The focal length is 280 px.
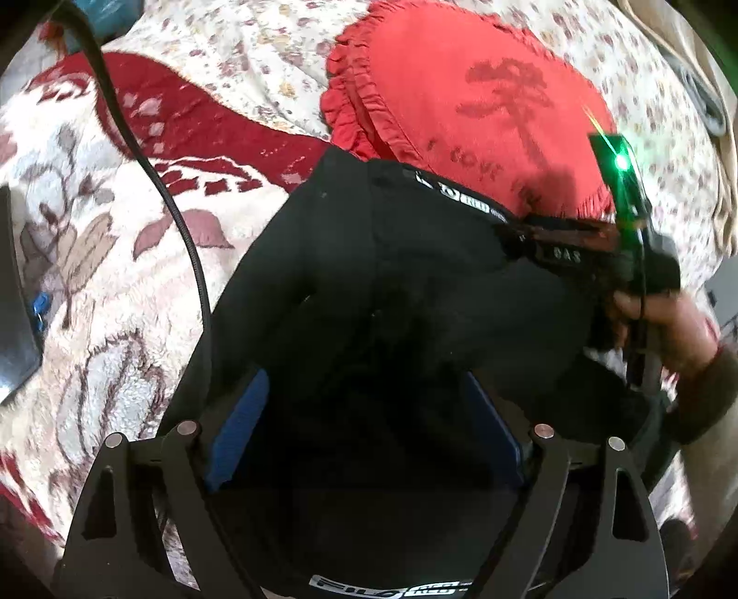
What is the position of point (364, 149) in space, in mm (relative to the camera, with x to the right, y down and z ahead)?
(-2, -153, 255)

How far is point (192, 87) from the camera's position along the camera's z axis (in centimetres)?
21.4

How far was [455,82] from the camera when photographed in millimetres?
199

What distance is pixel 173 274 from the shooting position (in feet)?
0.457

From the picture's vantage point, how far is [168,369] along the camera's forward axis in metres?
0.111

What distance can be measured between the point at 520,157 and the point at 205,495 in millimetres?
315

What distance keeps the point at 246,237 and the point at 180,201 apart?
0.076m

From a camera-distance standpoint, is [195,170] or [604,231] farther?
[195,170]

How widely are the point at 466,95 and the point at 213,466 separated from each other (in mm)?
307

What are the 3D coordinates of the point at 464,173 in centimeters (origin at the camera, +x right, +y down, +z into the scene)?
(9.1, -11.9, 23.4)

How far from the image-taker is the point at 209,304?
13.3cm

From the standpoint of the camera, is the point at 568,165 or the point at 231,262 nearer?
the point at 231,262

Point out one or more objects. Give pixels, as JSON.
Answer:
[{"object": "black cable", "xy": [185, 230]}, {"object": "floral bedspread", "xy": [230, 50]}, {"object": "fleecy floral blanket", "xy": [92, 286]}]

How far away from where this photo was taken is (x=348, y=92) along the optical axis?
0.242 m

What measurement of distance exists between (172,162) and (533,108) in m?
0.363

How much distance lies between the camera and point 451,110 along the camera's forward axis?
0.208m

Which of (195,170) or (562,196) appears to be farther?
(562,196)

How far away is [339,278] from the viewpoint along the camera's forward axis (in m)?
0.139
